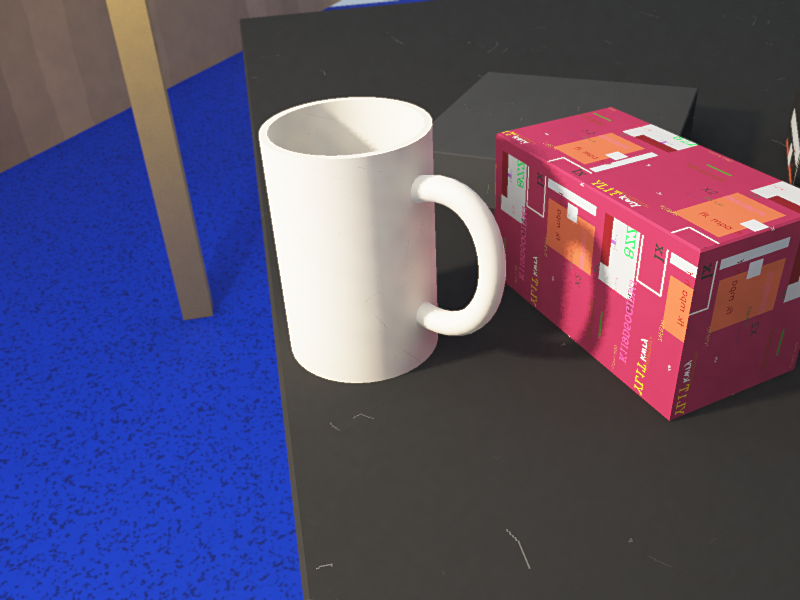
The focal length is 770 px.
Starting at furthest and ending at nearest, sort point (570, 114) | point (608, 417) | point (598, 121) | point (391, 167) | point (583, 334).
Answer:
point (570, 114), point (598, 121), point (583, 334), point (608, 417), point (391, 167)

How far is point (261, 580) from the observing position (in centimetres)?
119.5

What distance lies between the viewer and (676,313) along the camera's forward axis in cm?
27.1

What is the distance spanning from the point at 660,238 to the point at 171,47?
3432 millimetres

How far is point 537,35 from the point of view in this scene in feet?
2.514

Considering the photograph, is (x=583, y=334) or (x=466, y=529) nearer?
(x=466, y=529)

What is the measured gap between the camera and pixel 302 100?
0.633 metres

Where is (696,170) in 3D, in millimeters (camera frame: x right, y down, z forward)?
(116, -51, 304)

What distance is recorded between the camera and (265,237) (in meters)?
0.435

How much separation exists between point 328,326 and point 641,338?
0.121 metres

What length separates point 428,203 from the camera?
0.978 ft

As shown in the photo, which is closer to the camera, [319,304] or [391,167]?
[391,167]

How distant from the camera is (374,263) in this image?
11.45 inches

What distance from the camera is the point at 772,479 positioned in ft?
0.870

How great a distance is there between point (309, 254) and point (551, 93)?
0.957ft

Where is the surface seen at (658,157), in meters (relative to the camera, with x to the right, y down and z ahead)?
(0.106, -0.058, 0.316)

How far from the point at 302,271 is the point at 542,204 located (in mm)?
107
